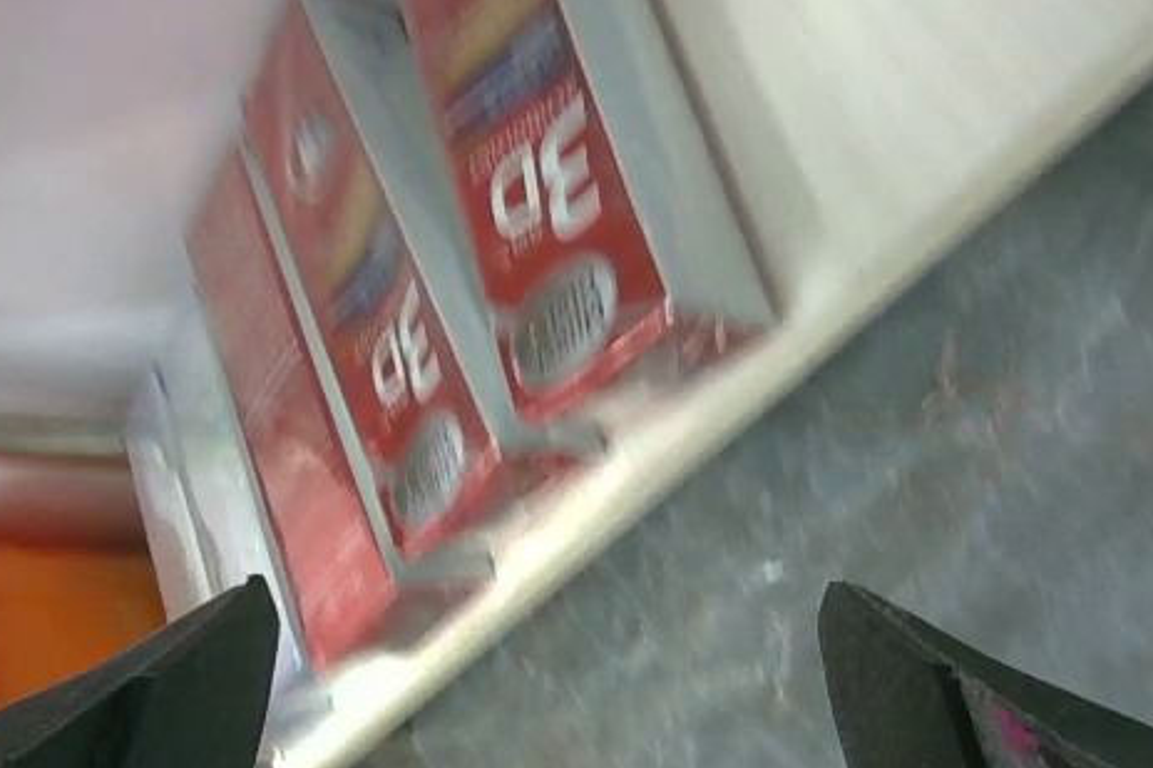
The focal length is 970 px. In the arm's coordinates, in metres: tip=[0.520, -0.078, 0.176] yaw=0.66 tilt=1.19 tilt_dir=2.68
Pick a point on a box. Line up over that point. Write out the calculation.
Box: at (622, 279)
Going straight down, the gripper lands at: (989, 598)
Error right in the picture ~ -0.031 m
Error up in the picture ~ 0.071 m
Picture right, in the arm's axes = (cos(yaw), sin(yaw)) = (cos(0.66), sin(0.66)) = (0.790, 0.613)
Picture up, in the arm's axes = (-sin(yaw), cos(yaw)) = (-0.613, 0.790)
Move = error right * picture right + error up * picture up = -0.031 * (0.790, 0.613) + 0.071 * (-0.613, 0.790) = (-0.068, 0.037) m
Goal = tip + move = (0.520, -0.078) + (-0.068, 0.037) = (0.452, -0.041) m
Distance to move = sqrt((-0.068)**2 + 0.037**2) = 0.077 m
Lined up before the move (within 0.02 m)? 0.077 >= 0.02, so no
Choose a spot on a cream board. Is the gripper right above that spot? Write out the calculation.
Cream board: at (898, 43)
Going straight down, the gripper lands at: (989, 598)
Error right in the picture ~ 0.018 m (measured parallel to the ground, though from here the point appears left of the landing spot)
Error up in the picture ~ 0.121 m
Picture right, in the arm's axes = (cos(yaw), sin(yaw)) = (cos(0.66), sin(0.66)) = (0.790, 0.613)
Picture up, in the arm's axes = (-sin(yaw), cos(yaw)) = (-0.613, 0.790)
Move = error right * picture right + error up * picture up = 0.018 * (0.790, 0.613) + 0.121 * (-0.613, 0.790) = (-0.060, 0.107) m
Goal = tip + move = (0.520, -0.078) + (-0.060, 0.107) = (0.460, 0.029) m
Distance to move = sqrt((-0.060)**2 + 0.107**2) = 0.123 m
Lined up (within 0.02 m)? 0.123 >= 0.02, so no
